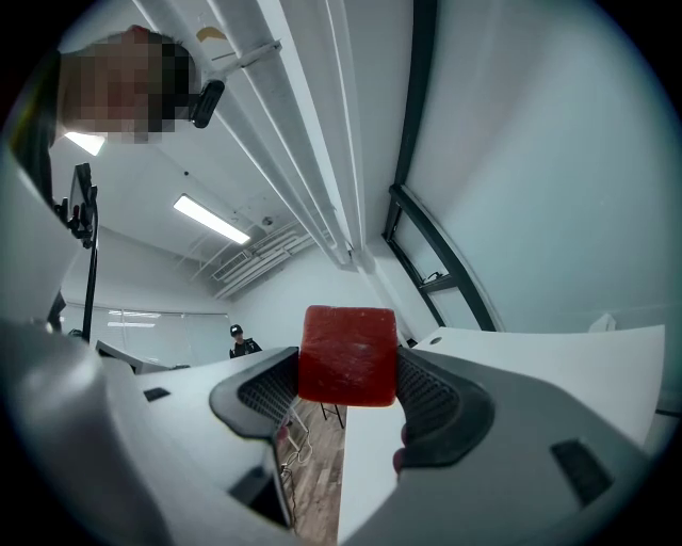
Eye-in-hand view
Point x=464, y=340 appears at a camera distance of 51.7 cm.
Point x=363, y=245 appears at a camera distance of 232.7 cm.
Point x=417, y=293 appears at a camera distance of 189.2 cm.
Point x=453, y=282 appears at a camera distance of 112.3 cm.
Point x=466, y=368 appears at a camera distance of 6.5 cm.
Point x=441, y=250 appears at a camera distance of 101.1 cm.
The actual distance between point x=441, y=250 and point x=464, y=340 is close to 68.0 cm.
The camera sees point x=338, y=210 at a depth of 174.3 cm.
